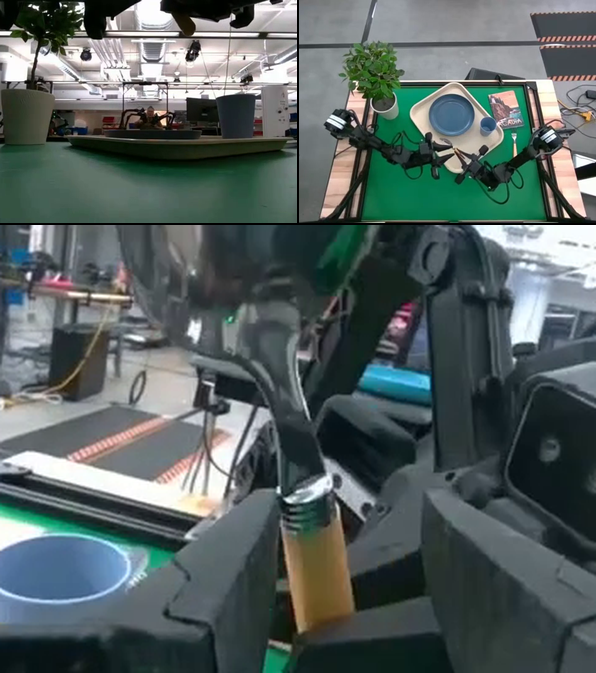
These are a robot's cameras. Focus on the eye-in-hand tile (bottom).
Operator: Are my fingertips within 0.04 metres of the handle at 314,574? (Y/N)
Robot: Y
